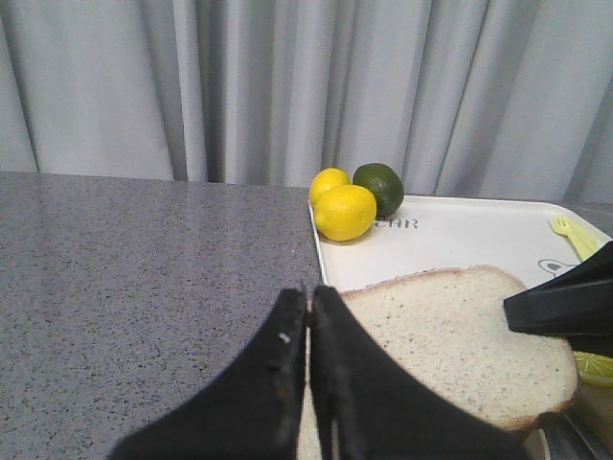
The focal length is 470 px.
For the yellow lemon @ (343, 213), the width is 73mm.
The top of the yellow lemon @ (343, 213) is 62mm above the table.
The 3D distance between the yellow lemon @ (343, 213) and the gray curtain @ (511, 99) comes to 387mm.
